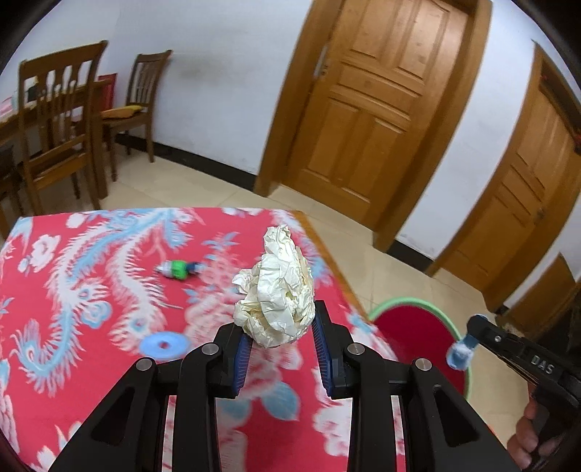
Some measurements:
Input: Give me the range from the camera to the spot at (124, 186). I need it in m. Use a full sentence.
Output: In this image, the depth of the spot at (124, 186) is roughly 1.192 meters.
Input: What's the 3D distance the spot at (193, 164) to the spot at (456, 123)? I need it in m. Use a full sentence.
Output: The direct distance between the spot at (193, 164) and the spot at (456, 123) works out to 1.772 meters.
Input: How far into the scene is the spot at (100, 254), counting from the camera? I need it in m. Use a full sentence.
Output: By my estimate, the spot at (100, 254) is 0.214 meters from the camera.
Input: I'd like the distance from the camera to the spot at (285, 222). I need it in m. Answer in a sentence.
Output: The camera's distance to the spot at (285, 222) comes out to 0.373 meters.
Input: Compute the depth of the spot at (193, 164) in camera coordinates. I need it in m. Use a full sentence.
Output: The camera sees the spot at (193, 164) at a depth of 1.517 meters.
